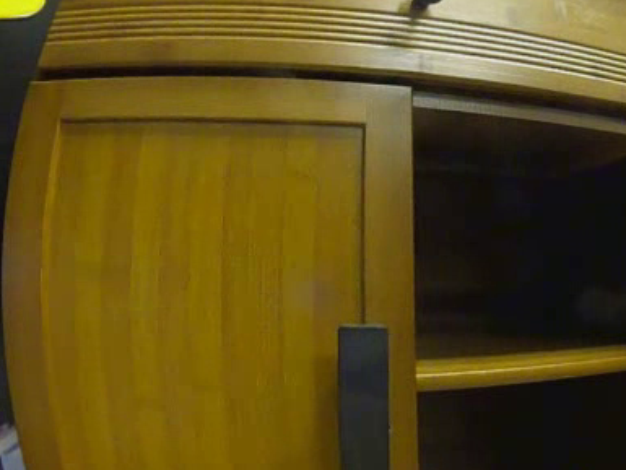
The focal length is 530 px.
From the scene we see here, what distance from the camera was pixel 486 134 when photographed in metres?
0.426

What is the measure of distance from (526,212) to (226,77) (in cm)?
49.2

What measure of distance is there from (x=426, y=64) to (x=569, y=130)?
0.143m

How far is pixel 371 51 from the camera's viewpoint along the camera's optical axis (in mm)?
349

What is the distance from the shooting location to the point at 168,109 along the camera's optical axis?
334mm

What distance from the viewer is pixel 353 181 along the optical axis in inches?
13.38

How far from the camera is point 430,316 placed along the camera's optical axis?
2.202ft

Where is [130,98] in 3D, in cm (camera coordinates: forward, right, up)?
(33.3, -12.9, 10.4)

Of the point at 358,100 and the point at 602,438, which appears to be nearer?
the point at 358,100

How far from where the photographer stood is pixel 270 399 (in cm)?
32.2

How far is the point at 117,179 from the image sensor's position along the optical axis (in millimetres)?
330

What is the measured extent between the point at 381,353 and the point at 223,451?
5.27 inches

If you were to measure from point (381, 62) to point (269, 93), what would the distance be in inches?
3.26

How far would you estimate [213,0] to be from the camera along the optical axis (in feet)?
1.148

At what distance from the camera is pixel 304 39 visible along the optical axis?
0.349m

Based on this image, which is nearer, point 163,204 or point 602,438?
point 163,204

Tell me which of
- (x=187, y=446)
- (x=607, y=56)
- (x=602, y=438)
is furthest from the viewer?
(x=602, y=438)

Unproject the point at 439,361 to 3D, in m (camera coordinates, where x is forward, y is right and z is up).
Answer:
(0.390, 0.098, -0.115)

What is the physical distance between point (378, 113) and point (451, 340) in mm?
287

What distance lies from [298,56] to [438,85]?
10.5cm

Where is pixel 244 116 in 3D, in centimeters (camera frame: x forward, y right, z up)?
(33.7, -4.8, 8.8)

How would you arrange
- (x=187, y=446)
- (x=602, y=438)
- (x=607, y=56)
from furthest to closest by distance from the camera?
(x=602, y=438) > (x=607, y=56) > (x=187, y=446)

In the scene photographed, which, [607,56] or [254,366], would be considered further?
[607,56]
